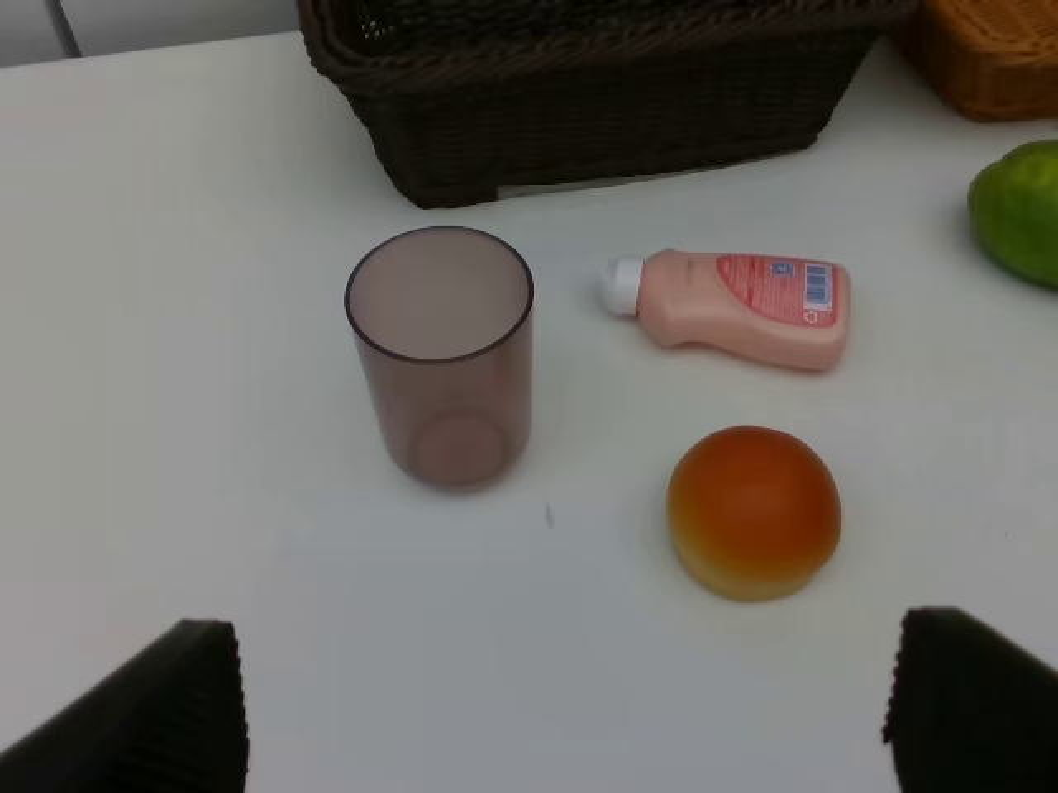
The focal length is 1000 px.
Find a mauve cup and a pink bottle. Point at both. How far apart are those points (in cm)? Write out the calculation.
Mauve cup: at (438, 301), depth ≈ 39.0 cm
Pink bottle: at (772, 309), depth ≈ 44.8 cm
Difference in the image plane ≈ 14.3 cm
Depth difference = 44.8 - 39.0 = 5.8 cm
Straight-line distance = √(difference in the image plane² + depth difference²) = √(14.3² + 5.8²) = 15.4 cm
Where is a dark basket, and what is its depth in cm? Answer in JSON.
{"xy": [480, 98], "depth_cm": 46.4}
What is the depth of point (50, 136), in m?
0.562
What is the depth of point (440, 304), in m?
0.390
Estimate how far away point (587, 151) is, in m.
0.516
